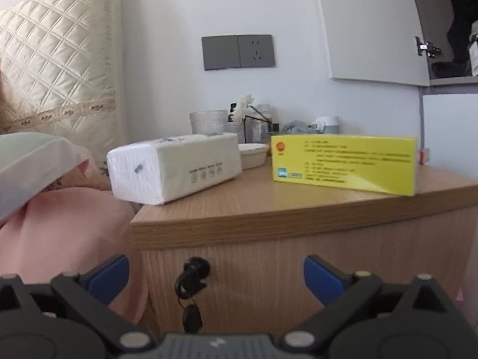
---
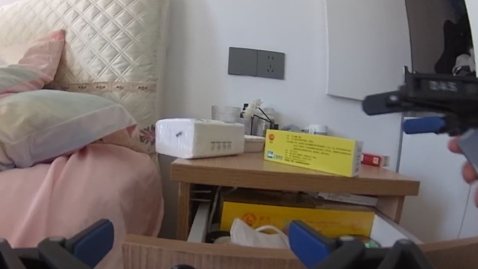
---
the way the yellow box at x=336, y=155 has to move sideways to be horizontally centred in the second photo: left.
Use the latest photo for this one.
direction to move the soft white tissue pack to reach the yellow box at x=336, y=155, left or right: right
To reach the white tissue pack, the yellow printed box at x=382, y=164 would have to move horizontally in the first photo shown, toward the left.
